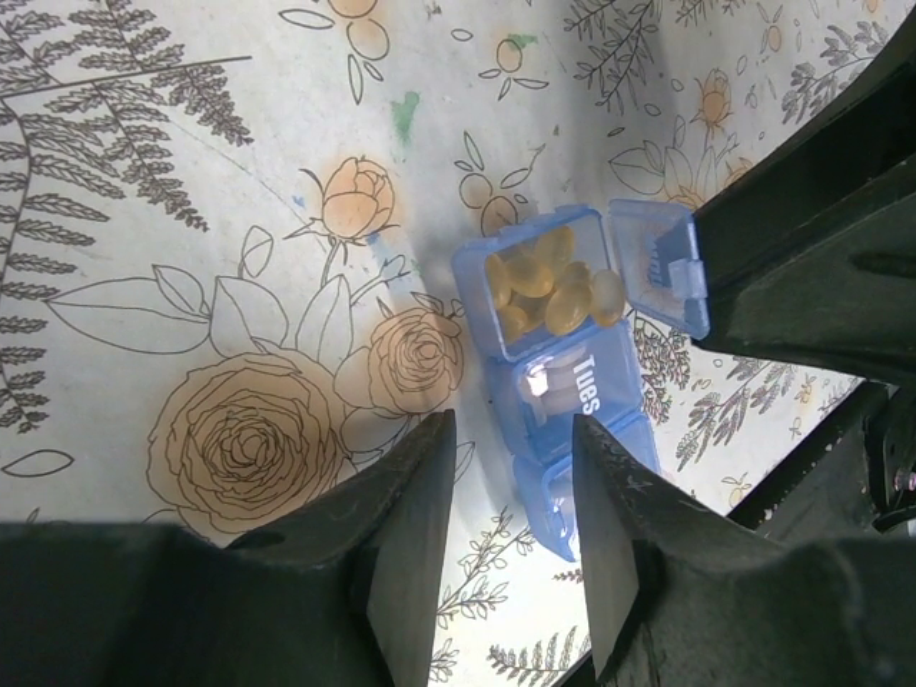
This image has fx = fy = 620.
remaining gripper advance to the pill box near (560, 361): 14 millimeters
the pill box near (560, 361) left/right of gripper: right
